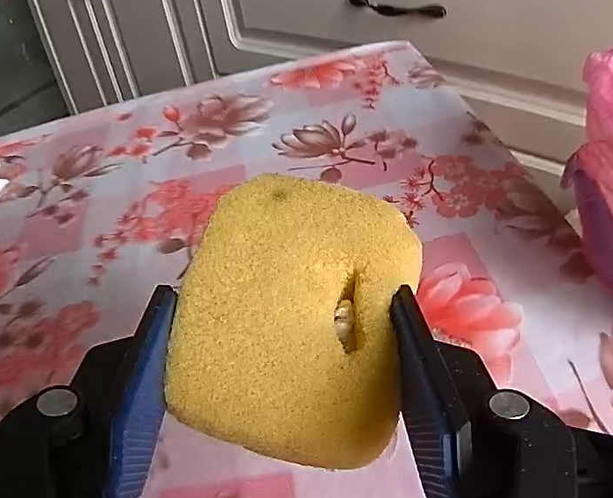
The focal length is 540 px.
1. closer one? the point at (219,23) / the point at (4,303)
The point at (4,303)
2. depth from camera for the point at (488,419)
7.9 cm
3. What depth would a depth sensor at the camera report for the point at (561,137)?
55.9 cm
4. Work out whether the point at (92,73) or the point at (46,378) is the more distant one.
The point at (92,73)
